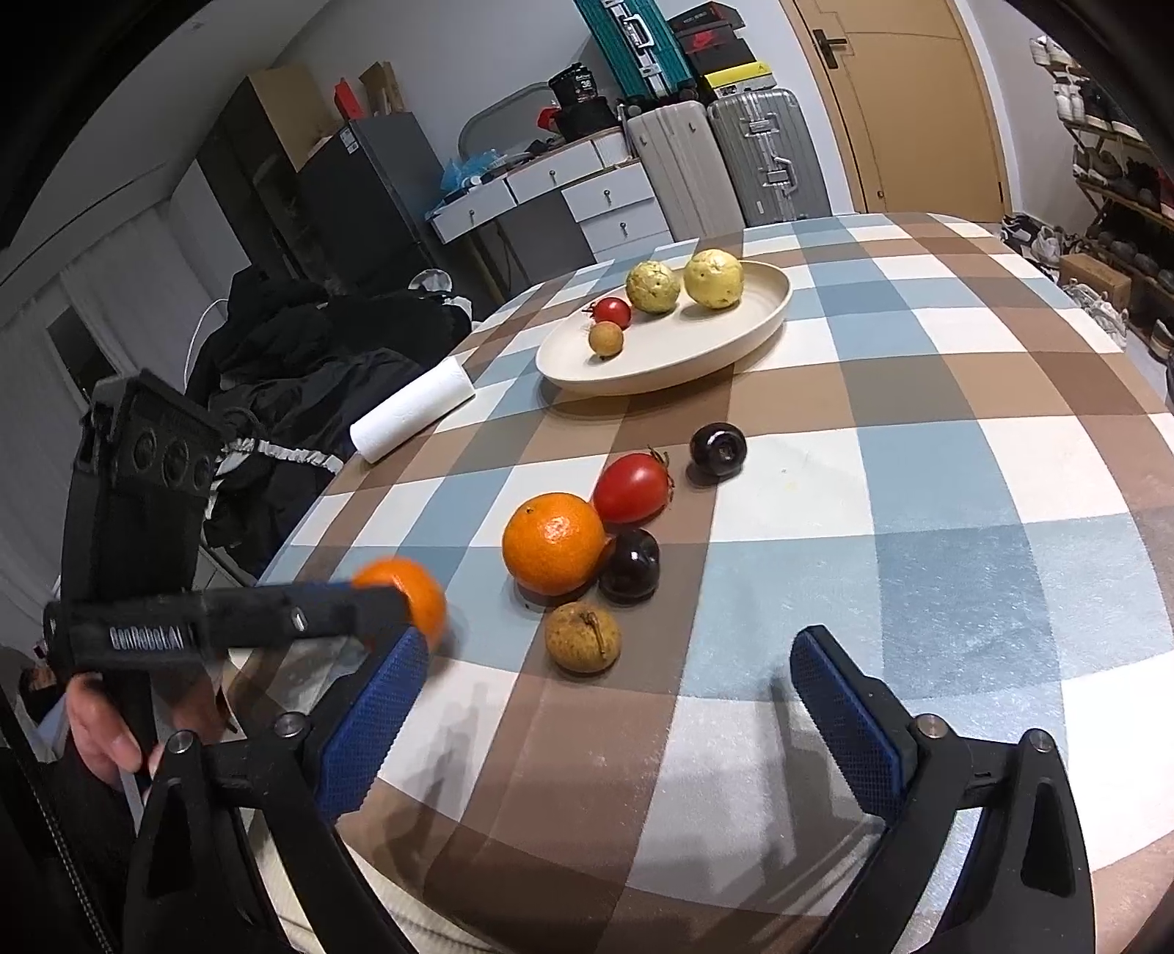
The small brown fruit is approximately 3 centimeters in width.
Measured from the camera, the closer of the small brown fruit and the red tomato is the small brown fruit.
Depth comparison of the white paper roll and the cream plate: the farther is the white paper roll.
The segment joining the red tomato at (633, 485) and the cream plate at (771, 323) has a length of 15 centimeters.
